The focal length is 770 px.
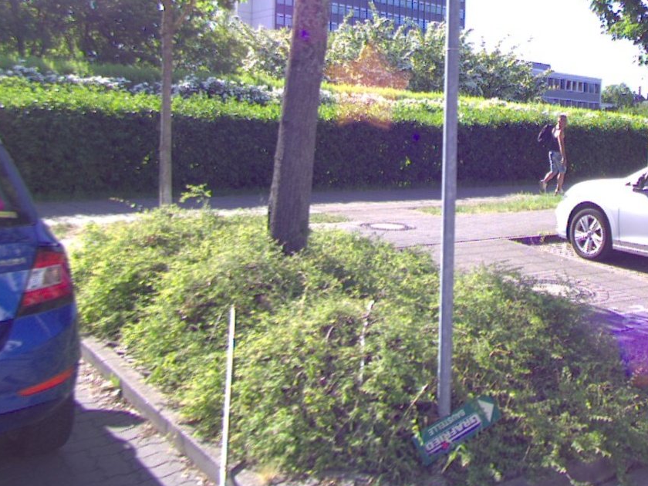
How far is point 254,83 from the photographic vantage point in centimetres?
2208

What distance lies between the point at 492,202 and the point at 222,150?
4.78 meters

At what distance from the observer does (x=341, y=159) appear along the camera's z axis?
1519 centimetres

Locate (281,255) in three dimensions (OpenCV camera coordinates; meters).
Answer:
(-0.26, 0.07, 5.02)

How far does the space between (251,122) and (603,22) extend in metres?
8.02

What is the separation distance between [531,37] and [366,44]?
10318 mm

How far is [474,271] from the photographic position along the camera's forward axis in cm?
769

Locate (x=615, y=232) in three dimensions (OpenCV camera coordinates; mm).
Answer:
(3304, -92, 8380)

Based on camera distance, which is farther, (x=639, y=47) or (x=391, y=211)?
(x=639, y=47)

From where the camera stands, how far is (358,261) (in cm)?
562

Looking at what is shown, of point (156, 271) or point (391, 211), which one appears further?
point (391, 211)

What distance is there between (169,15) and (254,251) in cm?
553

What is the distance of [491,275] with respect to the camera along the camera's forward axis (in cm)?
748

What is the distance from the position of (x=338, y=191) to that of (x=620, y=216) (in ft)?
23.5

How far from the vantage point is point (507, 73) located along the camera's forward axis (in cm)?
3883

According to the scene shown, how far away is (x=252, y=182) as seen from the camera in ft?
48.7

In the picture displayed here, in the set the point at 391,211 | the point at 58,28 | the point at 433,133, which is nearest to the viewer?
the point at 391,211

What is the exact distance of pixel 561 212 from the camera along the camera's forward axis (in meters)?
9.21

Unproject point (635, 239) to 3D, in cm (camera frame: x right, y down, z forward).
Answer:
(345, -1, 815)

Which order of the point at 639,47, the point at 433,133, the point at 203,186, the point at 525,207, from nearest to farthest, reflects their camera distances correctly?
the point at 203,186 < the point at 525,207 < the point at 639,47 < the point at 433,133

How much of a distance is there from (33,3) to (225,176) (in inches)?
601

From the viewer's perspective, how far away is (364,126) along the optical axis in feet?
50.4

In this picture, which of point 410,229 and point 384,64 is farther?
point 384,64
